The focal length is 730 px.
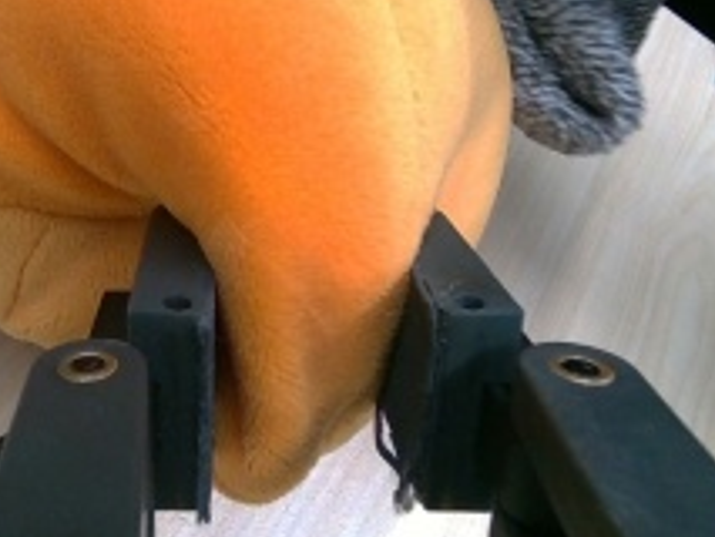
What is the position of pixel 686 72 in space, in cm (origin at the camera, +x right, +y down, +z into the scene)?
(15.8, -9.7, 38.2)

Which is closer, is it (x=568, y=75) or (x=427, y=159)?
(x=427, y=159)

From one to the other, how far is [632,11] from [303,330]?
119 mm

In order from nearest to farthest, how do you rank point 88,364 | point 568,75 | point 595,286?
point 88,364, point 568,75, point 595,286

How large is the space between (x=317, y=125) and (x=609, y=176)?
24.3cm

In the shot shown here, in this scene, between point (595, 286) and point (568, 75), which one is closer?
point (568, 75)

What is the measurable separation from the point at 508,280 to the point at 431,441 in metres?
0.16

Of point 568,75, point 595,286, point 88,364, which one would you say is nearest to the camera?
point 88,364

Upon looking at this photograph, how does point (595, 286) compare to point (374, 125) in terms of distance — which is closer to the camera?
point (374, 125)

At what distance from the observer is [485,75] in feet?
0.30

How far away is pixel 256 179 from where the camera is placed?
7.5cm

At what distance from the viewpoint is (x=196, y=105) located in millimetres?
71

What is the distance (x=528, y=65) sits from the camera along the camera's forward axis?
0.522 feet

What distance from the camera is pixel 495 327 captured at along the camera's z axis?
7.9 centimetres

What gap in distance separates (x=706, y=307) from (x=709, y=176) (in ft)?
0.26

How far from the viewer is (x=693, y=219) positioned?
0.31m

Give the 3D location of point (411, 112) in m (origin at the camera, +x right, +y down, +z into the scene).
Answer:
(0.005, -0.016, 0.077)

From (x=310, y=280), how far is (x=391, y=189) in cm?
1.3

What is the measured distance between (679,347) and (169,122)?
0.23 m

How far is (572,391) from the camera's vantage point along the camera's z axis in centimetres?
7.2

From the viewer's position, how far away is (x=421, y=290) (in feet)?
0.27

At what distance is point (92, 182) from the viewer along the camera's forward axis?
0.285 ft

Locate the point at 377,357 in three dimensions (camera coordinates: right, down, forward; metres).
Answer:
(0.002, 0.010, 0.088)
